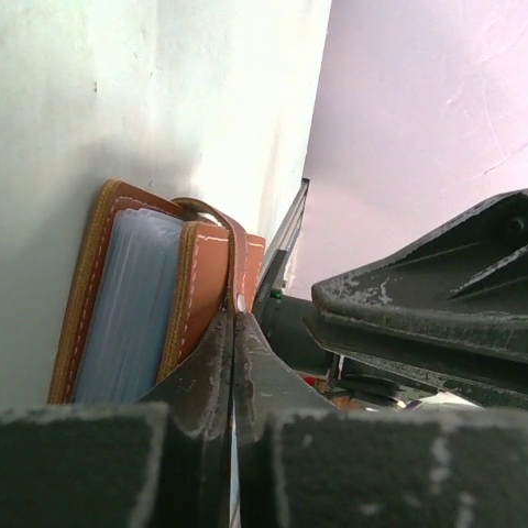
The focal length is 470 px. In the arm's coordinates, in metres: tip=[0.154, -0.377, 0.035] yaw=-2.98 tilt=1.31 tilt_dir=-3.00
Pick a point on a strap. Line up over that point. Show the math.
Strap: pixel (191, 204)
Spot straight below the gripper: (232, 322)
Gap right in the image: about 0.028 m, ignoring height (the point only appears left of the landing spot because of the viewpoint)
Gap up in the image: about 0.021 m
Image right, in the arm's axes = (cos(yaw), sin(yaw)) = (cos(-2.98), sin(-2.98)) = (-0.987, -0.161)
Image up, in the arm's axes = (-sin(yaw), cos(yaw)) = (0.161, -0.987)
Move = gap right * image right + gap up * image up = 0.028 * (-0.987, -0.161) + 0.021 * (0.161, -0.987) = (-0.024, -0.025) m
New position = tip + move = (0.154, -0.377) + (-0.024, -0.025) = (0.130, -0.402) m
Distance to move = sqrt((-0.024)^2 + (-0.025)^2) = 0.035 m
Lined up before moving (within 0.02 m)? 0.035 >= 0.02, so no
